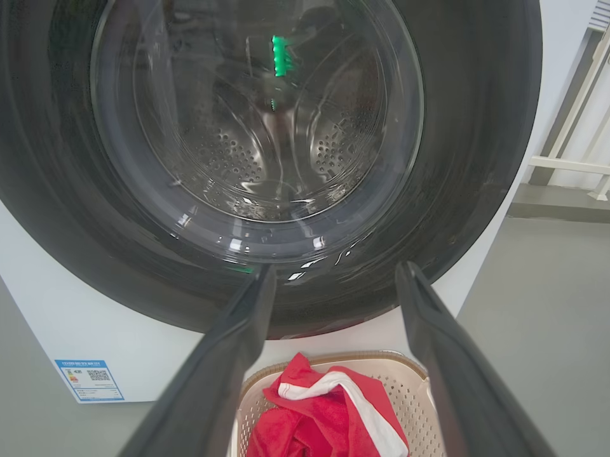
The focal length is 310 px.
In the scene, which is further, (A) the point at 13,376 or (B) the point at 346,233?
(A) the point at 13,376

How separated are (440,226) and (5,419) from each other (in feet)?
2.272

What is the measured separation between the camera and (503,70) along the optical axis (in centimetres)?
23.2

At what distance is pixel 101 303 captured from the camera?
15.20 inches

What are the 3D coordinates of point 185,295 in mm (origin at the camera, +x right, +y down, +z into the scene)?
(-126, 72, 345)

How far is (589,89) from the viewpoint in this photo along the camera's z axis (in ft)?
2.990

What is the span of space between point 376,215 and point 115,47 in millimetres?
282

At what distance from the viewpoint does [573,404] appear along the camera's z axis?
0.540 m

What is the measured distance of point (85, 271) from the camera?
0.318 meters

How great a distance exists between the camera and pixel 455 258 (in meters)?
0.327

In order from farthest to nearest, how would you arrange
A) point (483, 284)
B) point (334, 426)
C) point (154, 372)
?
point (483, 284)
point (154, 372)
point (334, 426)

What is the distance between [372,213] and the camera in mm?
345

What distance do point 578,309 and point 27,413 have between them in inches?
46.68

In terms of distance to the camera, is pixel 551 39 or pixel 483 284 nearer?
pixel 551 39

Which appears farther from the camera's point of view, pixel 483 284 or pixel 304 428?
pixel 483 284

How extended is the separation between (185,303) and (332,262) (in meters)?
0.165

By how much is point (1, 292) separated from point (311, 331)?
0.725 m

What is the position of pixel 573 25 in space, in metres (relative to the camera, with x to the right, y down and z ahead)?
(0.245, -0.187, 0.247)

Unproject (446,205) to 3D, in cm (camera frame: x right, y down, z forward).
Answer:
(14.3, -2.3, 30.3)

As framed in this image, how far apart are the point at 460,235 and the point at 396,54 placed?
0.188 metres

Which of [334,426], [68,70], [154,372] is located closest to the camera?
[68,70]

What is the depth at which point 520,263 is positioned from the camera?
35.61 inches

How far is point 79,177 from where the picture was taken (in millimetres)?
285
